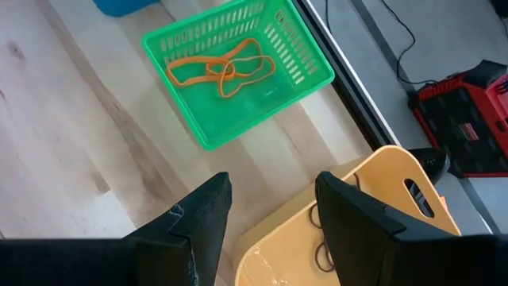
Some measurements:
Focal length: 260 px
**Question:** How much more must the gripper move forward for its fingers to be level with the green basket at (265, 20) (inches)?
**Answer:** Around 8.8in forward.

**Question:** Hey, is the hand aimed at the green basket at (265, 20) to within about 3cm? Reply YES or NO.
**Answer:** NO

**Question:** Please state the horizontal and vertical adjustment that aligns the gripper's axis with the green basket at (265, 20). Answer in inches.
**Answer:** Move 0.1in right and 3.1in up.

